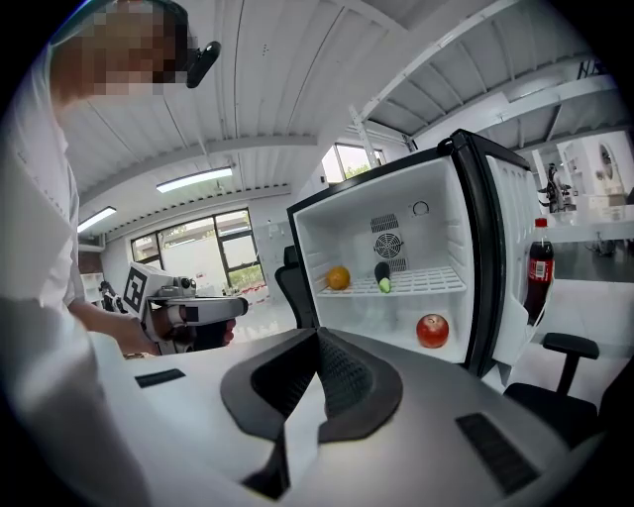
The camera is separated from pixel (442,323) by 0.9 feet.
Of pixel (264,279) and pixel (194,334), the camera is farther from pixel (264,279).
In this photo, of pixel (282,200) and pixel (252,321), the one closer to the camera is pixel (252,321).
